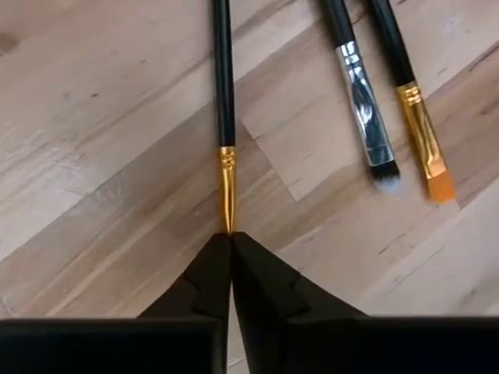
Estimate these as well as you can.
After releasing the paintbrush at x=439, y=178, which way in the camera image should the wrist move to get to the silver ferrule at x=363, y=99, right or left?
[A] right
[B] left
[B]
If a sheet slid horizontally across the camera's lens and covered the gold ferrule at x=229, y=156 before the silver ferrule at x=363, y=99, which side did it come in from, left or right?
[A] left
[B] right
[A]
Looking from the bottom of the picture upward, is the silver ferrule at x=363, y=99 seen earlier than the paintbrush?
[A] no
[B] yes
[A]
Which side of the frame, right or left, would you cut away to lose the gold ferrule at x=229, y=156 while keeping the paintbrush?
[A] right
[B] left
[B]
